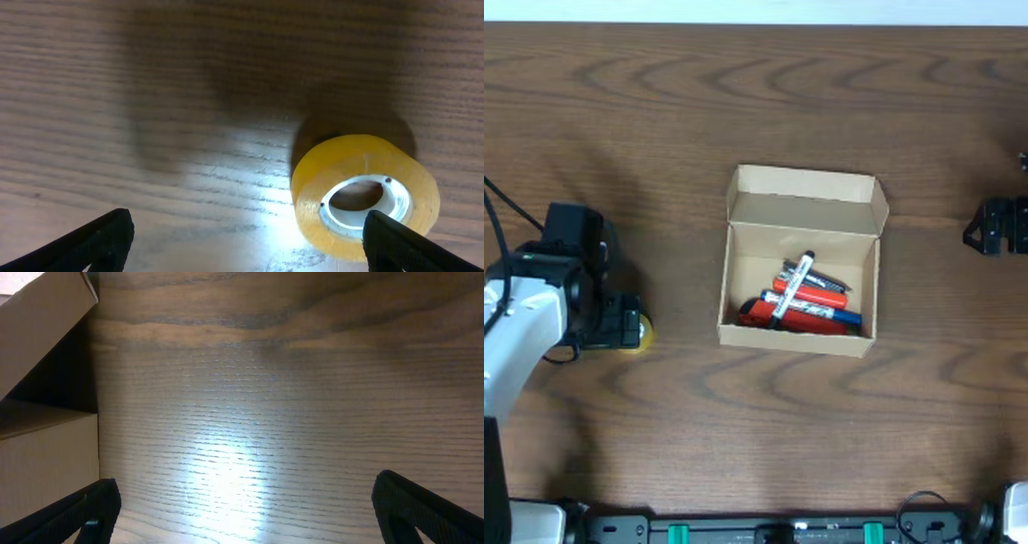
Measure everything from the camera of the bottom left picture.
Operator check: the container at (45, 453) left or right of TCP? -> Left.
What forward distance along the approach axis separates the fingertips from the container at (45, 453)? -> 0.075 m.
